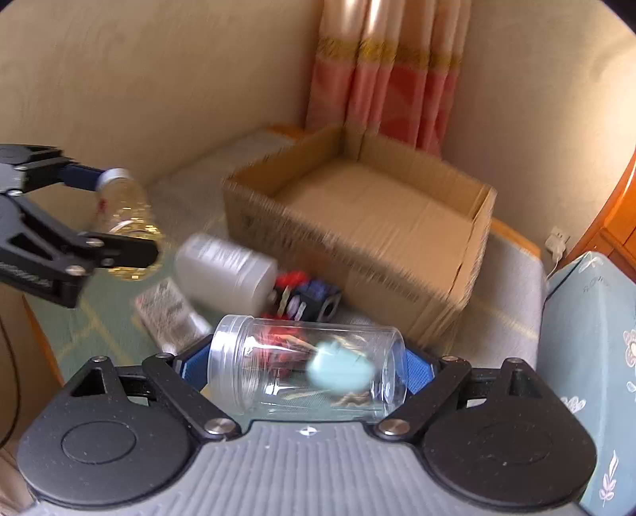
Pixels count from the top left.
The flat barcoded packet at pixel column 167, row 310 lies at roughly 25.4 cm from the camera.
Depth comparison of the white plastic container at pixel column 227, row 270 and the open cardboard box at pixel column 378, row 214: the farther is the open cardboard box.
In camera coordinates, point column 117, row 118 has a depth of 28.6 cm.
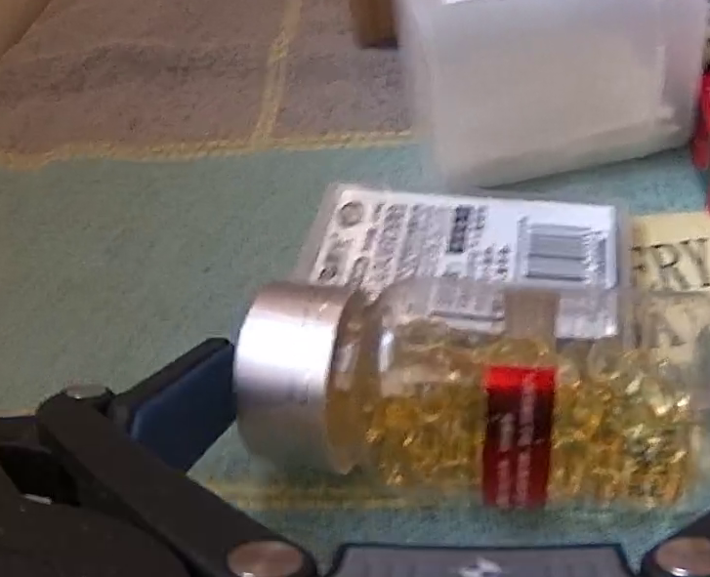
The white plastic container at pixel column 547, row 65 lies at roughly 18.1 cm from the camera.
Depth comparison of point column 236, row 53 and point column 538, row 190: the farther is point column 236, row 53.
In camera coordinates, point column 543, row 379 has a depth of 12.0 cm.
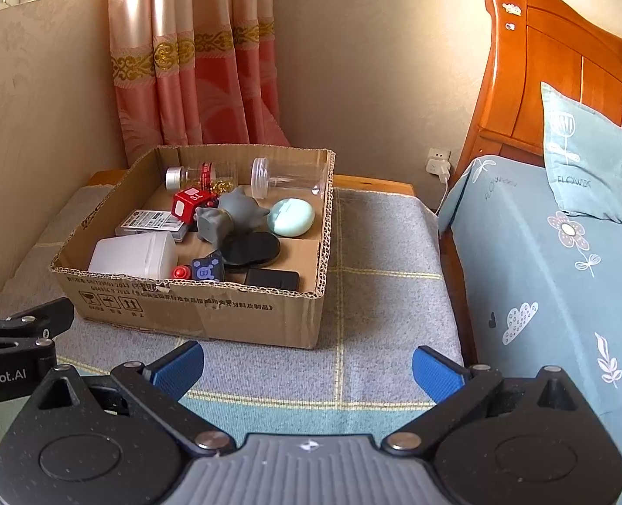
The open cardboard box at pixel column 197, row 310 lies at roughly 24.3 cm from the camera.
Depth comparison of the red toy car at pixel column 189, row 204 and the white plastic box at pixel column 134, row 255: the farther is the red toy car.
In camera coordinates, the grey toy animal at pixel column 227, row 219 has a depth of 31.8 cm.
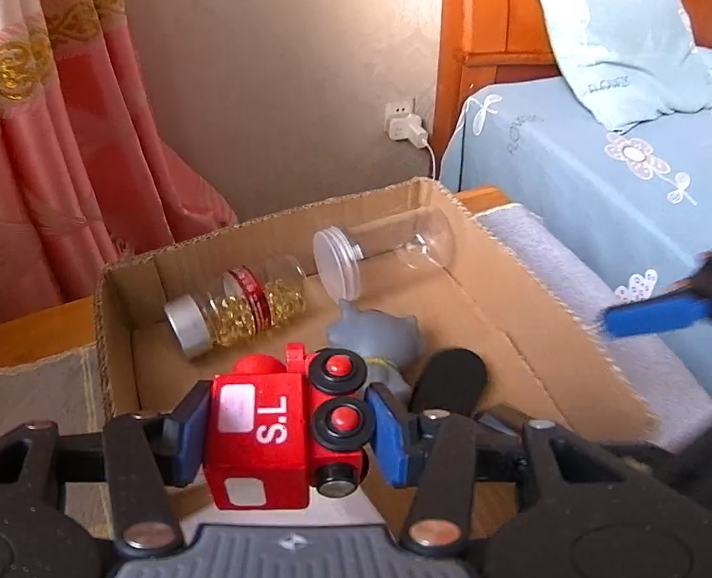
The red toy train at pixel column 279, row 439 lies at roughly 12.2 cm from the camera.
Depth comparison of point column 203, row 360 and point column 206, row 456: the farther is point column 203, row 360.
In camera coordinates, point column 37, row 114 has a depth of 32.7 cm.
